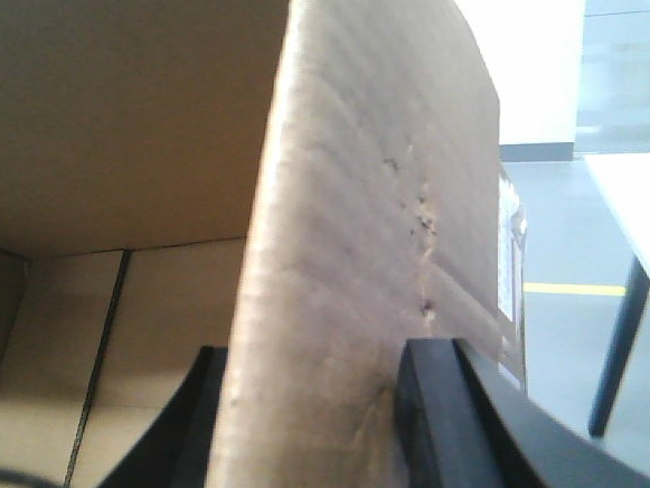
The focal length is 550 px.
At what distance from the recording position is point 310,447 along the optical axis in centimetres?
8.1

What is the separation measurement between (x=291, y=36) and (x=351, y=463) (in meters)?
0.072

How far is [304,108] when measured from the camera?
90mm

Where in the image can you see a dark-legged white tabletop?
[640, 200]

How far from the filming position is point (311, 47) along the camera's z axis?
93mm

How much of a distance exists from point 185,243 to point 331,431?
0.346 metres

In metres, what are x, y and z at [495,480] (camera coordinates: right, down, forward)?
(0.023, 0.032, 0.075)

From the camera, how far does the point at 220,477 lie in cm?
7.0

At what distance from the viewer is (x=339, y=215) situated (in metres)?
0.095

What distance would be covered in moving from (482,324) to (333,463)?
0.361 ft

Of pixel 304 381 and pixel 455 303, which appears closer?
pixel 304 381

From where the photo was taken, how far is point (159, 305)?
1.331ft

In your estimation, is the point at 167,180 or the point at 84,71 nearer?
the point at 84,71

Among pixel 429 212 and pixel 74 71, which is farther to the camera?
pixel 74 71

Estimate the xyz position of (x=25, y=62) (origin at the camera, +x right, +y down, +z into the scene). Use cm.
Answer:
(-11.5, -7.0, 21.2)

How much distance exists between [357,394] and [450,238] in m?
0.073

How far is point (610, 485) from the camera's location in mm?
65

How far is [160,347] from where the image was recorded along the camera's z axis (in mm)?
389
